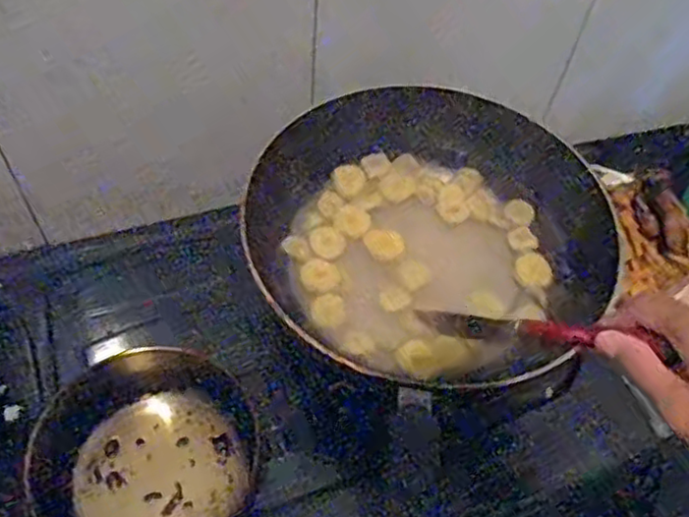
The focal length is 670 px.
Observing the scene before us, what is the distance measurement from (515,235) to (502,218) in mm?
24

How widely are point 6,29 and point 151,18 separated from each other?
12.0 cm

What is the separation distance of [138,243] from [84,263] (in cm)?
4.9

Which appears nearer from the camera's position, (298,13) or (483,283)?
(483,283)

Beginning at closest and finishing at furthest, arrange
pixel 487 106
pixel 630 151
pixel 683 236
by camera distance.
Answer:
pixel 487 106 < pixel 683 236 < pixel 630 151

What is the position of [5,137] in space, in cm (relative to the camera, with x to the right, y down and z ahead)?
(-29.3, -10.5, 58.2)

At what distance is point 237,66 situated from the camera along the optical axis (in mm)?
641

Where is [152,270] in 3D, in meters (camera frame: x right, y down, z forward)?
(-0.168, 0.011, 0.590)

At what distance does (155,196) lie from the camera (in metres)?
0.633

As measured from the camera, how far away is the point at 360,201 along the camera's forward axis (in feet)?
1.908

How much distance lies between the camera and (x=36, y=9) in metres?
0.568

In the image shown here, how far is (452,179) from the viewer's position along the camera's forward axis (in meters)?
0.598

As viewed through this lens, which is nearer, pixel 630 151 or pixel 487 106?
pixel 487 106

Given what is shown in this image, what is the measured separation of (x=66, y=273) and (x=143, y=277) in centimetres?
6.5

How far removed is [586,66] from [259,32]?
16.13 inches

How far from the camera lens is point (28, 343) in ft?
1.758

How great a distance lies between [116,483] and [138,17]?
1.301ft

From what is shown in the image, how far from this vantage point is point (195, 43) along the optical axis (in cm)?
62.5

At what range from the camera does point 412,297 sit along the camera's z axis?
0.534 meters

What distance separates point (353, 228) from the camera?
0.566 meters

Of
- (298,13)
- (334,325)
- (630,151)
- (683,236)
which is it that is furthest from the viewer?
(630,151)

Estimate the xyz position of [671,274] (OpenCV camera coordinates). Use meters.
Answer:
(0.340, 0.017, 0.701)

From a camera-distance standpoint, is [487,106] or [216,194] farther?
[216,194]
